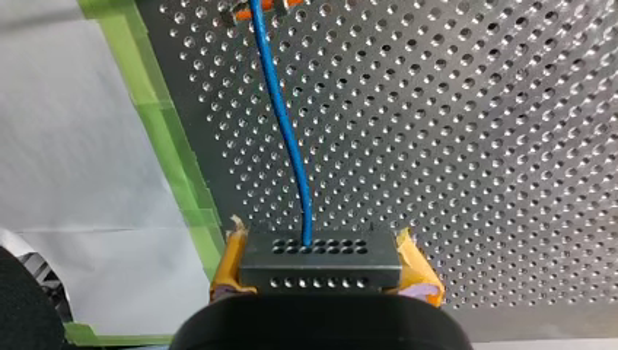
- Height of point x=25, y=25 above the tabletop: 0 millimeters
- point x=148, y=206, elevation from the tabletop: 0 millimeters
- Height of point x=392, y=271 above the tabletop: 260 millimeters
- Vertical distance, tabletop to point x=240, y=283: 267 millimeters
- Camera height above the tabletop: 338 millimeters
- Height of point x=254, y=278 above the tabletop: 266 millimeters
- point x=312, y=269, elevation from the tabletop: 263 millimeters
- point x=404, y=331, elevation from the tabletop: 290 millimeters
